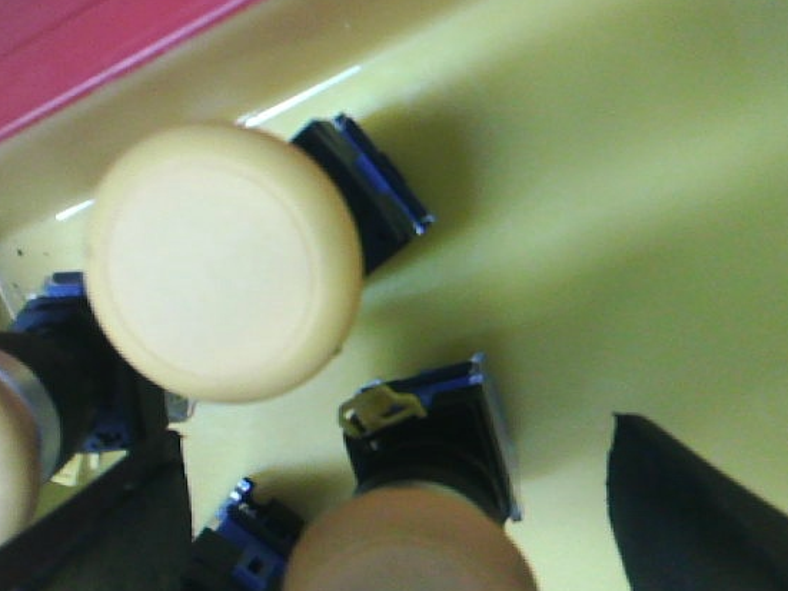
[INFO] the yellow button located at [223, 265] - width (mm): 37
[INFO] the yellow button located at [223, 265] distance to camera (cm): 9.2
